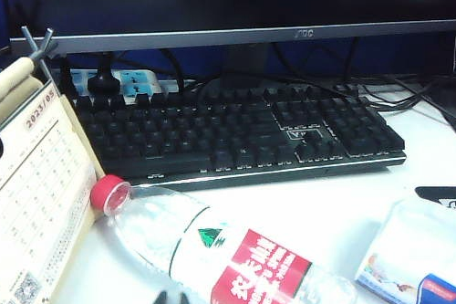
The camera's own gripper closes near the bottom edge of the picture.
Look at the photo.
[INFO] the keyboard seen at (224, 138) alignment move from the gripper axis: 19 mm to the right and 148 mm down
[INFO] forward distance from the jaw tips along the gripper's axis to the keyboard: 334 mm
